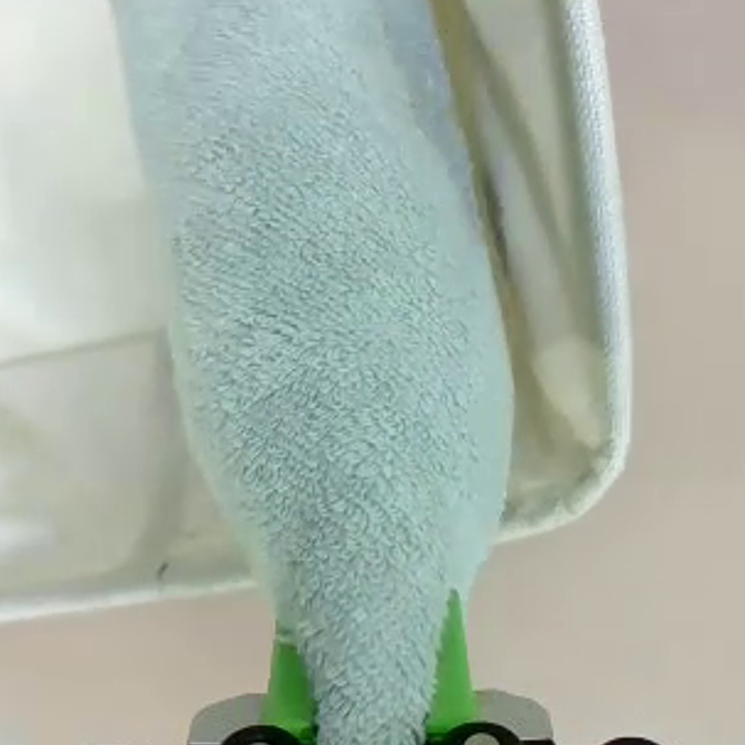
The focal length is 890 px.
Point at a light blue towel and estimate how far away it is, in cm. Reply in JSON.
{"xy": [340, 347], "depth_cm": 14.8}
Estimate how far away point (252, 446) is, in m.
0.145
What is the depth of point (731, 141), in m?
0.320
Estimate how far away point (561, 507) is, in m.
0.231
